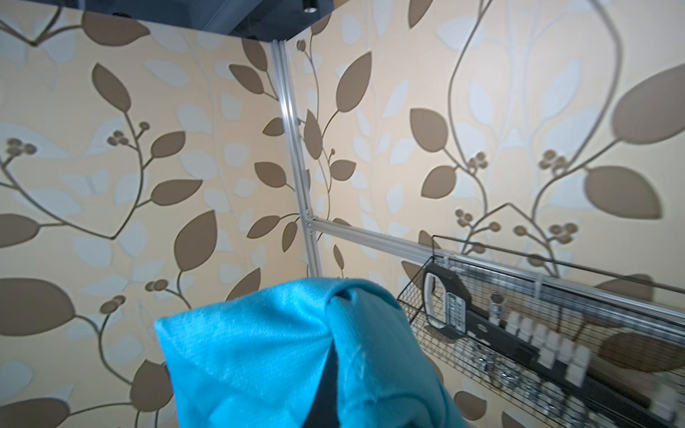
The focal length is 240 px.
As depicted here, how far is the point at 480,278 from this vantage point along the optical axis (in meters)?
0.473

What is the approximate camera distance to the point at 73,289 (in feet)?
1.621

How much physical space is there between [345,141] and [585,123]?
45.6 centimetres

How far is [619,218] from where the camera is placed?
1.083 feet

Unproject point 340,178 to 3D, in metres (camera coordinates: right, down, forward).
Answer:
(-0.019, -0.080, 0.684)

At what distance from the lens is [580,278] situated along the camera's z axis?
37.9cm

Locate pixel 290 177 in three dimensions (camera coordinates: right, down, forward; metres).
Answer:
(-0.195, -0.098, 0.813)

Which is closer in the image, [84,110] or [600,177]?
[600,177]

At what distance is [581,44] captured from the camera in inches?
12.23

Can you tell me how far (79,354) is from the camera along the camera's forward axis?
509mm

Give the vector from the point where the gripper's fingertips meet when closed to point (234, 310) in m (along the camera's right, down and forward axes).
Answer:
(-0.054, -0.003, 0.024)

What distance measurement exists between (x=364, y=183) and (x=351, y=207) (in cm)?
8.9

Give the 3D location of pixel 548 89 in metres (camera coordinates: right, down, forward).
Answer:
(0.287, -0.159, 0.344)

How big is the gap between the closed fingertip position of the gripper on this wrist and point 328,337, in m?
0.016

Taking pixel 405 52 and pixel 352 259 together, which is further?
pixel 352 259

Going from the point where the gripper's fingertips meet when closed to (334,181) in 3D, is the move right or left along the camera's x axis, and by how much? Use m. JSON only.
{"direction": "left", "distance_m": 0.039}

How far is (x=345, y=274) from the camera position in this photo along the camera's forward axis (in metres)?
0.796

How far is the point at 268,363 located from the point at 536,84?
45.8 cm

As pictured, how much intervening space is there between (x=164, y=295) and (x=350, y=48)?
2.365ft

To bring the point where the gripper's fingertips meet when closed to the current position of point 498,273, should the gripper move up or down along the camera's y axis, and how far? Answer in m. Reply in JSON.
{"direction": "down", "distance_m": 0.062}

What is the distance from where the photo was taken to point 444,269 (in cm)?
39.2

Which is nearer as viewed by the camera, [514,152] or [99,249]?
[514,152]

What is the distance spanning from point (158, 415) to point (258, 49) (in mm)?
965

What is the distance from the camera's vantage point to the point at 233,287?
72.2 centimetres

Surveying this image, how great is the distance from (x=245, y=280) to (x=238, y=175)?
30.1cm

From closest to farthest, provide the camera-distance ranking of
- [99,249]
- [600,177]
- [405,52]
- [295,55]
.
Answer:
[600,177]
[405,52]
[99,249]
[295,55]

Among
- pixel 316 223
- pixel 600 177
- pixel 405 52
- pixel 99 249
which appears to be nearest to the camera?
pixel 600 177
